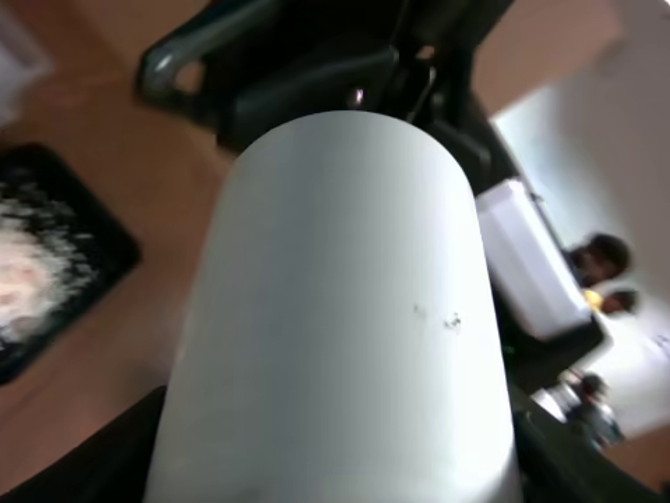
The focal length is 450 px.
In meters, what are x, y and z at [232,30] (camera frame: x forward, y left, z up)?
(0.157, 0.036, 0.077)

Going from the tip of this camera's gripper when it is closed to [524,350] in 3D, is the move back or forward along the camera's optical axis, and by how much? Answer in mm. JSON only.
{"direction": "forward", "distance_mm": 317}

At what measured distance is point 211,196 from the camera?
896 millimetres

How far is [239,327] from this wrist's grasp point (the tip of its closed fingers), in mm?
33

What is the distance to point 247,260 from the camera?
0.272ft

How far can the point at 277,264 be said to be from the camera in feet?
0.260

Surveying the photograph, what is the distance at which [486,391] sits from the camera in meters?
0.075

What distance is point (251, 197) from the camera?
0.304ft

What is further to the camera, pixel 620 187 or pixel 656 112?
pixel 620 187

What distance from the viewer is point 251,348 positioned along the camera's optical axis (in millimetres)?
70

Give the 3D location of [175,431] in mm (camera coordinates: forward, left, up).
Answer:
(70, 25, -28)

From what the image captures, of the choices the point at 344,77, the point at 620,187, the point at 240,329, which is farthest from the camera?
the point at 620,187

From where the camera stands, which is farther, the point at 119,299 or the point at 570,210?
the point at 570,210

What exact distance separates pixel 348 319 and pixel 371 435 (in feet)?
0.058

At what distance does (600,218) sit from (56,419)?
4684 millimetres

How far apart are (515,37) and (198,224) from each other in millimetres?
678

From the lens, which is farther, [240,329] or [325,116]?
[325,116]

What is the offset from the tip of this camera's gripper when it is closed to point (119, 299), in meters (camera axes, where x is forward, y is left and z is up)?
(0.477, 0.273, -0.028)

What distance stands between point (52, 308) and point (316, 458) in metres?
0.522

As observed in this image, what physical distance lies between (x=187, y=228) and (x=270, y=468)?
0.757 m

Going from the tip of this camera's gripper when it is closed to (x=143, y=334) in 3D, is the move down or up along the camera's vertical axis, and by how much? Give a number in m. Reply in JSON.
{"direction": "down", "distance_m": 0.073}

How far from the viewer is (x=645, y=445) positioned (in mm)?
4064

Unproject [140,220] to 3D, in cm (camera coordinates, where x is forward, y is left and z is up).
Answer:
(68.4, 29.7, 4.8)

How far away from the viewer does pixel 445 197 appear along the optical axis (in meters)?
0.097

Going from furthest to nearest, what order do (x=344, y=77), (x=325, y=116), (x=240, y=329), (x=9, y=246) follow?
(x=9, y=246) → (x=344, y=77) → (x=325, y=116) → (x=240, y=329)

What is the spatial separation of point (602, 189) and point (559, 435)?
4.738m

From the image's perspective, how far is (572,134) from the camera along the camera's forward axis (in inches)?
157.92
